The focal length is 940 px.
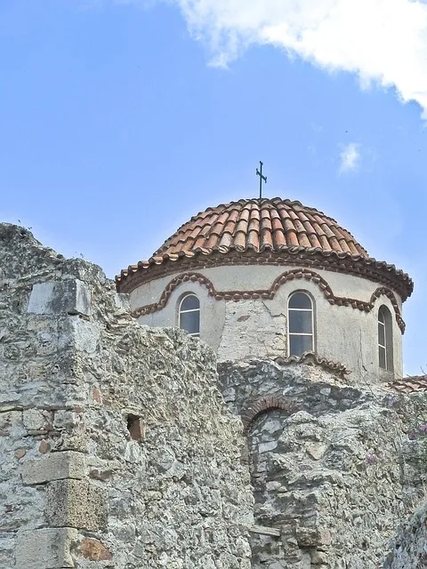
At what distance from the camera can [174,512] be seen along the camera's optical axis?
7359 mm

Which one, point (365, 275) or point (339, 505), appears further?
point (365, 275)

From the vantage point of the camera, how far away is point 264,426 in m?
13.0

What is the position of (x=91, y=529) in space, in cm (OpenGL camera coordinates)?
(-83, -167, -638)

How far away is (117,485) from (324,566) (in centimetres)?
349

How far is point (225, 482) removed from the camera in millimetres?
8164

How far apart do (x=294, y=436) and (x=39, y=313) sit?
447cm

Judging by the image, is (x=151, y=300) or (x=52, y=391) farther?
(x=151, y=300)

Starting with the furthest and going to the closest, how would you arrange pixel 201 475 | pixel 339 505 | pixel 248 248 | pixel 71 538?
pixel 248 248
pixel 339 505
pixel 201 475
pixel 71 538

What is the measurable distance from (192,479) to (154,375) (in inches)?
36.7

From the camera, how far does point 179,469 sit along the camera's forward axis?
751 centimetres

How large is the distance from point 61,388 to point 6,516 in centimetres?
94

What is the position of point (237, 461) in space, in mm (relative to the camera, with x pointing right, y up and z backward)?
(220, -1593, -8406)

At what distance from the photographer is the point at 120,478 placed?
6.80 metres

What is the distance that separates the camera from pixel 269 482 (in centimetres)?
1015

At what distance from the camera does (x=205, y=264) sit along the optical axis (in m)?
15.8

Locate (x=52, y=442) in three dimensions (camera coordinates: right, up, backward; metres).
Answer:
(-1.11, -1.09, -6.45)

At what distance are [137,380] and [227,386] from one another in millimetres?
6311

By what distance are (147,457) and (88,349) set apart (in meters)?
1.01

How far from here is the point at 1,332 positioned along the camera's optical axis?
6.91 metres

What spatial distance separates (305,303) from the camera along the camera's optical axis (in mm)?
15750

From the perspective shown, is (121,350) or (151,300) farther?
(151,300)

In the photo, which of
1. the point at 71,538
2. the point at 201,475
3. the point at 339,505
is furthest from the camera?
the point at 339,505
